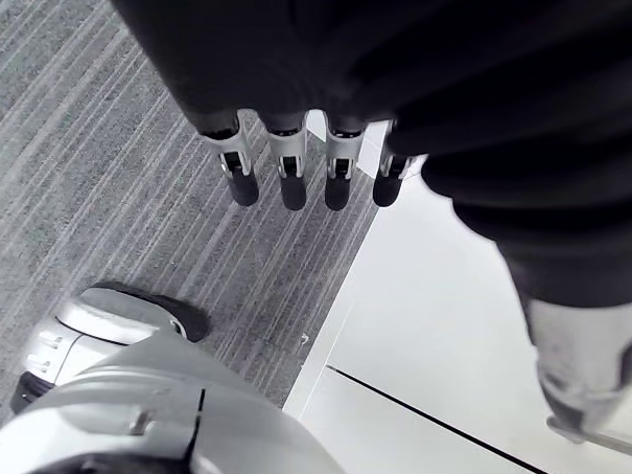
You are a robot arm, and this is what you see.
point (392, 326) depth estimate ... 46.0 cm
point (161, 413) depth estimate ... 14.0 cm
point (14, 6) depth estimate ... 58.4 cm
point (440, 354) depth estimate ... 34.9 cm
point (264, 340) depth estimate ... 64.7 cm
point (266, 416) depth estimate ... 17.4 cm
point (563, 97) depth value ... 5.8 cm
